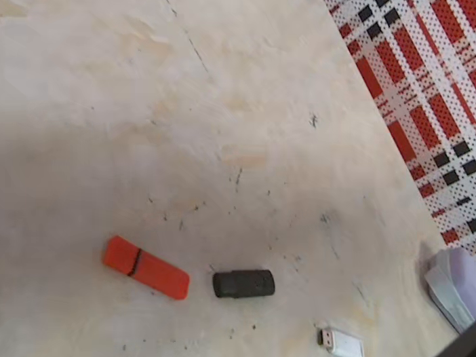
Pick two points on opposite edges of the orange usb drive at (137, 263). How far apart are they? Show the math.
True size ≈ 5.7 cm
Edges: (106, 247), (188, 290)
Size in pixels = √((188 - 106)² + (290 - 247)²) = 93 px
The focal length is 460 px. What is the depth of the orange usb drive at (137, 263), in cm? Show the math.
Distance = focal length · true size / size in pixels = 460 · 5.7 / 93 = 28.2 cm
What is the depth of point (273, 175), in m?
0.427
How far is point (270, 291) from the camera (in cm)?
34.9
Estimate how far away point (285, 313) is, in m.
0.363
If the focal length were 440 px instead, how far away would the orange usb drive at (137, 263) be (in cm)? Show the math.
Distance = focal length · true size / size in pixels = 440 · 5.7 / 93 = 27.0 cm
